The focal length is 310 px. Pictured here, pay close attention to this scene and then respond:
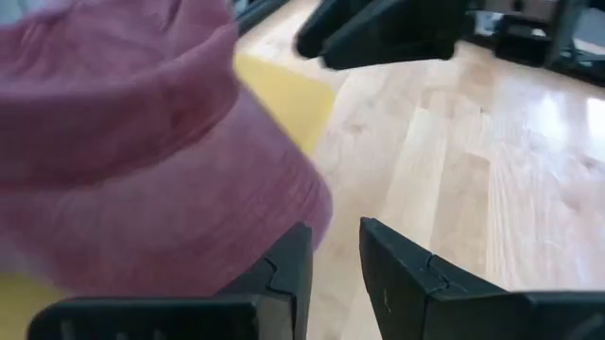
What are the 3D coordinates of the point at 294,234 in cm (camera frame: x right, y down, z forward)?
(-0.3, 1.8, 9.0)

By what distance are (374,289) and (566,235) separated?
11.87 inches

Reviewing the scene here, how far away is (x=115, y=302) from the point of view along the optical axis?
0.035m

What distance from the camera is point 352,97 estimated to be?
1.211 ft

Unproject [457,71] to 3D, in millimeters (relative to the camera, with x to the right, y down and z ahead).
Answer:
(224, -151, 449)

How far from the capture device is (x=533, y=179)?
32.7cm

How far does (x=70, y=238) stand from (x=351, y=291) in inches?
6.94

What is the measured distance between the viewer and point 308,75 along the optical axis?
1.263ft

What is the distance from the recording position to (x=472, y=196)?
0.981 ft

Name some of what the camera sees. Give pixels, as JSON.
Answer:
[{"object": "hat", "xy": [143, 161]}]

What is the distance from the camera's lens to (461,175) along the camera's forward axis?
31.6 cm

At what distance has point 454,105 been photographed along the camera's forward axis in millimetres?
393

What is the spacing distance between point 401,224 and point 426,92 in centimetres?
21.8

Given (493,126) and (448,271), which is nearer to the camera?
(448,271)

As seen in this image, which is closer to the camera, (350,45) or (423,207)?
(350,45)

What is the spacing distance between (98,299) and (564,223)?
15.01 inches

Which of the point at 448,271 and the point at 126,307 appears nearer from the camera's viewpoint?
the point at 126,307

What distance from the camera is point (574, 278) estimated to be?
25.8 cm
